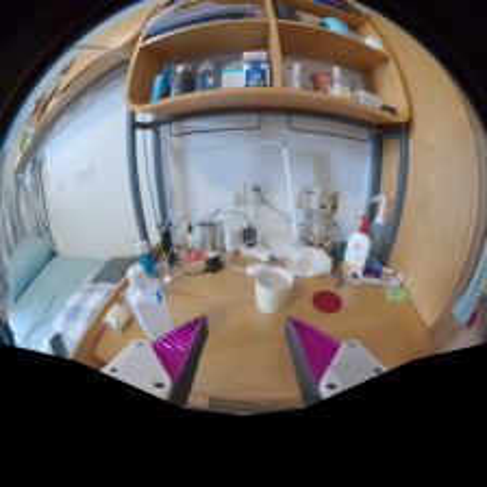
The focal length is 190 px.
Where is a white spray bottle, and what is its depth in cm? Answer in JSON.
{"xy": [377, 227], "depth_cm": 52.1}
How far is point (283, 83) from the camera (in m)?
0.342
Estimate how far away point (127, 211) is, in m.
0.767
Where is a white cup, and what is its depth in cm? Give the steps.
Position in the image: (270, 298)
Edges: (255, 290), (290, 290)
Apparent size = 290 − 255 = 35 px
Real size ≈ 7.7 cm
Depth = focal length × real size ÷ apparent size = 190 × 7.7 ÷ 35 = 41.8 cm
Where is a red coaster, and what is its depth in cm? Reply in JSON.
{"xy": [327, 301], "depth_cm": 45.2}
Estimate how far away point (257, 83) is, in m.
0.373
